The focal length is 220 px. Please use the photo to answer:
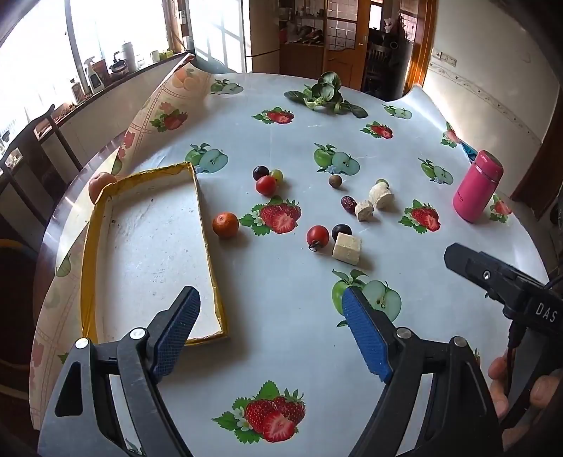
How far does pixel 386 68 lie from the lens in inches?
84.43

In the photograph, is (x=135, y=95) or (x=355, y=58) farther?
(x=355, y=58)

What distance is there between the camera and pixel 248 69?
4.230 ft

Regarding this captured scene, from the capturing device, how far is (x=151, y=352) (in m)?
0.06

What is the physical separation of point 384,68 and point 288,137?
3.04 meters

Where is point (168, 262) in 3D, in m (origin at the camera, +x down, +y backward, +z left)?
(0.046, -0.270, 0.156)

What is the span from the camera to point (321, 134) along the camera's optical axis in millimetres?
433

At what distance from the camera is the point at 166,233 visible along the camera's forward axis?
298 mm

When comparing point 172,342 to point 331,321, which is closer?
point 172,342

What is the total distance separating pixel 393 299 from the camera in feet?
0.78

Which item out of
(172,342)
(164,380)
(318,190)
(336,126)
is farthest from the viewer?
(336,126)

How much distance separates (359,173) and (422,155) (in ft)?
0.71

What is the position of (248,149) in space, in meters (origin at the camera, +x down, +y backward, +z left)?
(-0.156, -0.404, 0.063)

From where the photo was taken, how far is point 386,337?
0.07m

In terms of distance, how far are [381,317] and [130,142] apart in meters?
0.54

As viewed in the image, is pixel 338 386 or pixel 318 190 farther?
pixel 318 190

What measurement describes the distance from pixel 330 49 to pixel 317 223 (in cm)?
239.3

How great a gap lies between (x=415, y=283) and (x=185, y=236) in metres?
0.33

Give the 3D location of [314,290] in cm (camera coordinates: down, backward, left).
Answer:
(7.4, -25.3, -4.1)

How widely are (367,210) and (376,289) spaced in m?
0.12

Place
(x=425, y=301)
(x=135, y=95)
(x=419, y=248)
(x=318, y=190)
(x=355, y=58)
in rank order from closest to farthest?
1. (x=425, y=301)
2. (x=419, y=248)
3. (x=318, y=190)
4. (x=135, y=95)
5. (x=355, y=58)

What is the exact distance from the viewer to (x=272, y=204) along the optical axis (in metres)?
0.34

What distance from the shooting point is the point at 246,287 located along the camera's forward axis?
25.7 cm
